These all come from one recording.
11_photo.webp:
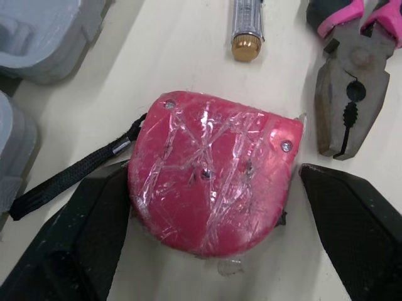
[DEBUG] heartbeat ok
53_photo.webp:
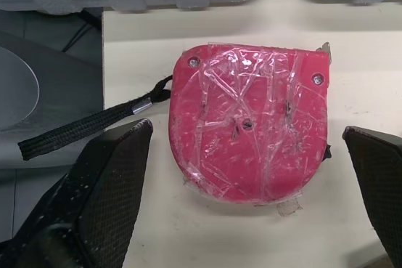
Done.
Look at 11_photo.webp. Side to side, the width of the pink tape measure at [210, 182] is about 6 cm.
